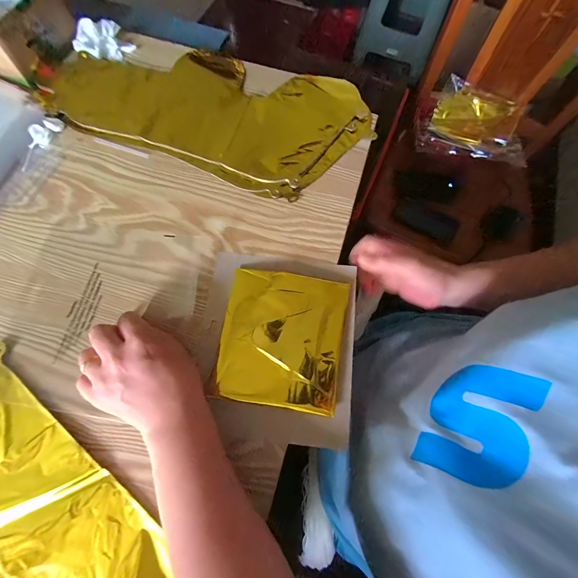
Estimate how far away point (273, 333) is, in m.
0.296
